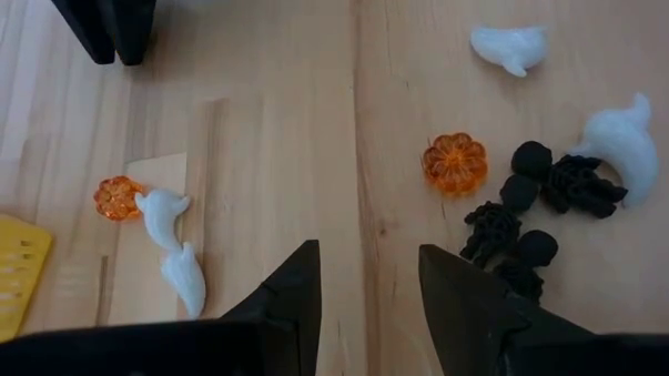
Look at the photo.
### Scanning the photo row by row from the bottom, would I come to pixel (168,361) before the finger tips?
yes

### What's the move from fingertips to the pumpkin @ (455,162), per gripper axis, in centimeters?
2.5 cm right; 2.4 cm up; 3.1 cm forward

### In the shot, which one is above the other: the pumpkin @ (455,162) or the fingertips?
the pumpkin @ (455,162)

